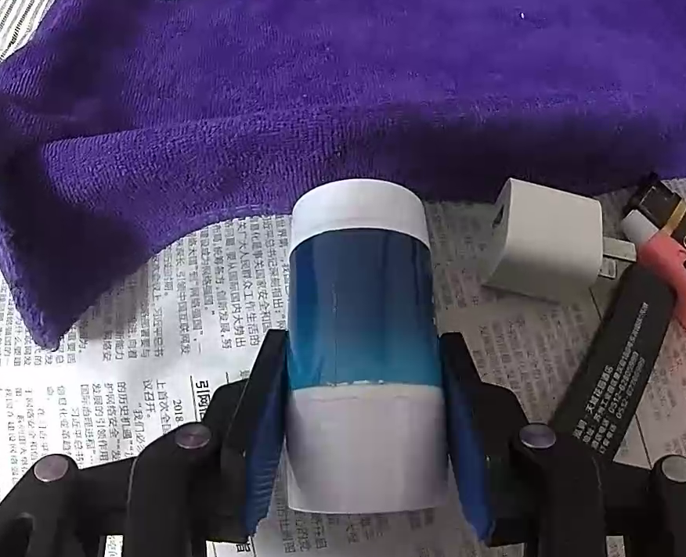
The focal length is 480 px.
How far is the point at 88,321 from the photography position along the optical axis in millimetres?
130

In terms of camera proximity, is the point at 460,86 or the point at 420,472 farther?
the point at 460,86

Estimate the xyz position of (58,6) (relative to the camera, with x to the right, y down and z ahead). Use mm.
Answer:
(-114, -102, 142)

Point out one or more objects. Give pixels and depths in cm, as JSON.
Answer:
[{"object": "purple towel", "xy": [372, 56], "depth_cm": 17.0}, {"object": "blue tube", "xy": [362, 307], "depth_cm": 9.9}]

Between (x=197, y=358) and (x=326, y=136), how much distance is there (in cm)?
6.9

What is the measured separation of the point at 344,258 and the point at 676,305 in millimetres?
110

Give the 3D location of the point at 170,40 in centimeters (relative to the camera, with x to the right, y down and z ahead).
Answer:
(-7.2, -9.5, 16.9)

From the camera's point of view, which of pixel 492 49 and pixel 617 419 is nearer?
pixel 617 419

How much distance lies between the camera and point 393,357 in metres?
0.095

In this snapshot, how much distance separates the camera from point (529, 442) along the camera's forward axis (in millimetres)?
75

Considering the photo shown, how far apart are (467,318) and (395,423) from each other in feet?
0.174

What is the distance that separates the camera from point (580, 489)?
0.063 metres

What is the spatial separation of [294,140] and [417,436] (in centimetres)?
7.7

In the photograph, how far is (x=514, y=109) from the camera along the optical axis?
0.119 meters

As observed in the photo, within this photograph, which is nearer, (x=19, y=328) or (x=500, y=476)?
(x=500, y=476)

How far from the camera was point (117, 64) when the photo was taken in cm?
15.4

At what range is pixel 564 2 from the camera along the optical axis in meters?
0.194

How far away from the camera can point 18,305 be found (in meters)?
0.101
